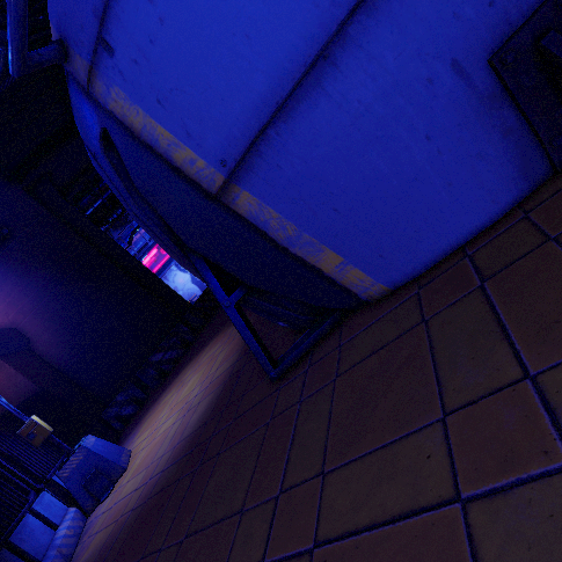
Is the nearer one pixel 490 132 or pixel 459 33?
pixel 459 33

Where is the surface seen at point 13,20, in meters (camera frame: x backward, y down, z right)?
(-2.70, -1.96, -2.02)

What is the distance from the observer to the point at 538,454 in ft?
4.79

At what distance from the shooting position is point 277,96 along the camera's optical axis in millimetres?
2433

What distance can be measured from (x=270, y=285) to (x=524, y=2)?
2.65 m

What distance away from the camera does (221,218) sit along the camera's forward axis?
3.20m

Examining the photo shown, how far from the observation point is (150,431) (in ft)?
26.7

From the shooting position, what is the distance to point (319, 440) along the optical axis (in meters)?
2.66

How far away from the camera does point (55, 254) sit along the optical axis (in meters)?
15.1

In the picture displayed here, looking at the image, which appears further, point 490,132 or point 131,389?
point 131,389

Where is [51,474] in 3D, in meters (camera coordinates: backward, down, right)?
(-7.58, 4.14, -4.91)

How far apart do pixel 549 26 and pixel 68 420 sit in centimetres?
1275

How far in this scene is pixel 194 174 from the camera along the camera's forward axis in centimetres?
297

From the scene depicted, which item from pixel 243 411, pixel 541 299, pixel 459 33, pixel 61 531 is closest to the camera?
pixel 541 299

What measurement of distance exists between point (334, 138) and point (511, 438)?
1.95m

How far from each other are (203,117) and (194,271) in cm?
205

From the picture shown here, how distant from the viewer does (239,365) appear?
5.96 meters

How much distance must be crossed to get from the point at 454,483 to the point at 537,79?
229 cm

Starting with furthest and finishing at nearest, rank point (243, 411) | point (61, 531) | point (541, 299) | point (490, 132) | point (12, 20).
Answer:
1. point (61, 531)
2. point (243, 411)
3. point (12, 20)
4. point (490, 132)
5. point (541, 299)

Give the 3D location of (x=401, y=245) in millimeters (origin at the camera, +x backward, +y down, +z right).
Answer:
(-2986, -279, 938)

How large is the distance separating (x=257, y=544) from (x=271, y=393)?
1709mm

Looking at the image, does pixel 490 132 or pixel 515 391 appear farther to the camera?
pixel 490 132

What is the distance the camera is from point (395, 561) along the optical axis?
158 cm
